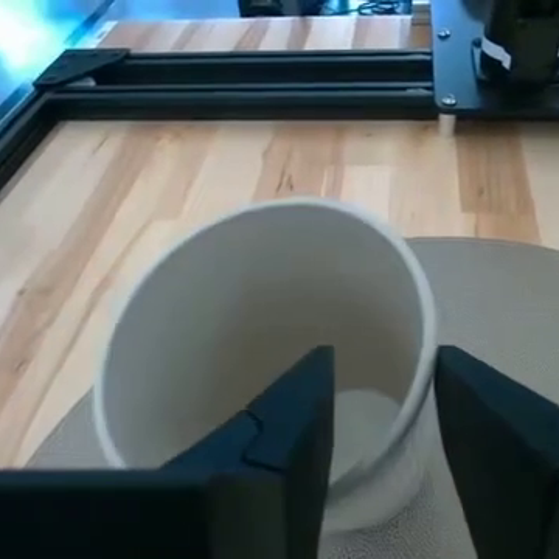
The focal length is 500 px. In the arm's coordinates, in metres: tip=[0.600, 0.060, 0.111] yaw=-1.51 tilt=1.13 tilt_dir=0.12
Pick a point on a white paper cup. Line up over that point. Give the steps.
White paper cup: at (295, 278)
Spot straight below the gripper: (405, 543)
Offset right in the picture: about -0.026 m
Offset up in the picture: about 0.041 m
Picture right, in the arm's axes = (cos(yaw), sin(yaw)) = (cos(-1.51), sin(-1.51)) = (0.061, -0.998)
Picture up, in the arm's axes = (-sin(yaw), cos(yaw)) = (0.998, 0.061)
Move = offset right * picture right + offset up * picture up = -0.026 * (0.061, -0.998) + 0.041 * (0.998, 0.061) = (0.039, 0.028) m
New position = tip + move = (0.600, 0.060) + (0.039, 0.028) = (0.639, 0.088) m
Distance to move = sqrt(0.039^2 + 0.028^2) = 0.048 m
Lined up to begin with (within 0.02 m)? 0.048 >= 0.02, so no
